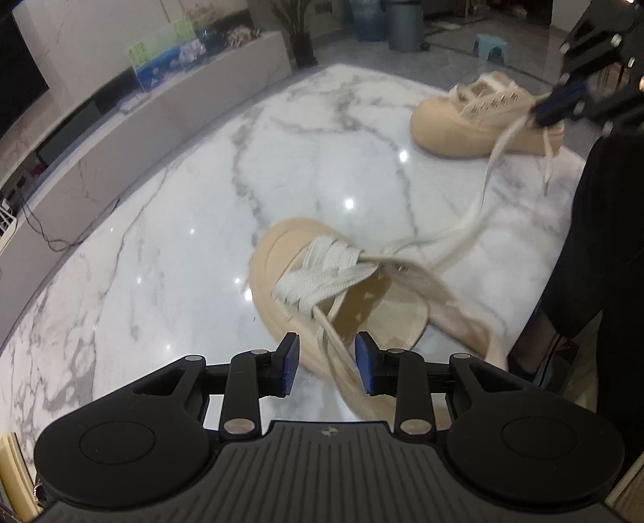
**Is it the spot at pixel (345, 332) or the spot at pixel (122, 165) that's farther from the camera? Answer in a sentence.**
The spot at pixel (122, 165) is farther.

**the spot at pixel (384, 48) further than 40 inches from cam
Reply YES or NO.**
YES

**Estimate the distance between the camera and the spot at pixel (470, 103). Answer in inches. Answer in a sentence.**
It's about 12.1 inches away.

**From this vantage point, how far off is the spot at pixel (166, 93)? Answer in inches. Tell me briefly.**
42.2 inches.

**Measure how much further back the spot at pixel (289, 212) is relative to the spot at pixel (485, 284). Answer in inches. Tell me briefly.**
3.5 inches behind.

